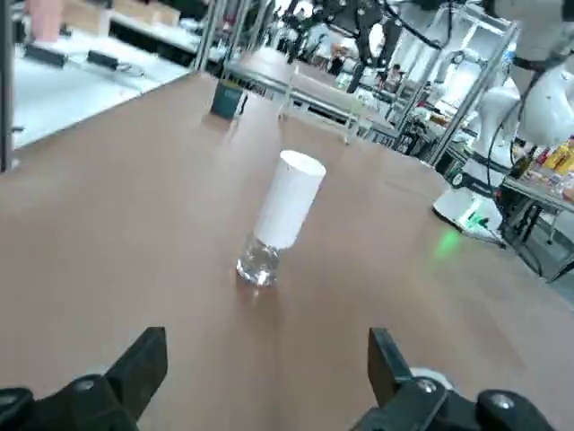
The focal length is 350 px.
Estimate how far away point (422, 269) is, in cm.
70.2
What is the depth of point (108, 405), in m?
0.089
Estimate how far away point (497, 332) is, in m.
0.602
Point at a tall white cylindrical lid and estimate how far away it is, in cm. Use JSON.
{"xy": [300, 174], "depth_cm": 39.8}
